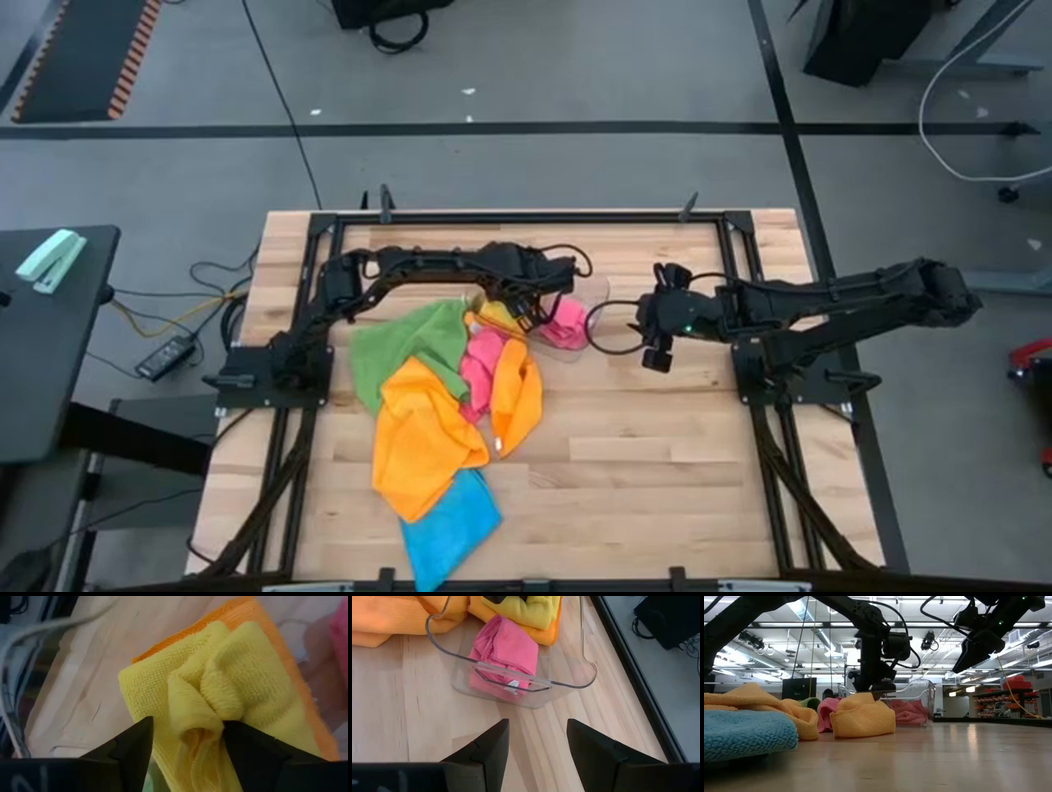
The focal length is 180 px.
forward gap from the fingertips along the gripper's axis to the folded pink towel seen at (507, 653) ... 0.13 m
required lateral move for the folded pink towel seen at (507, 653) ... left
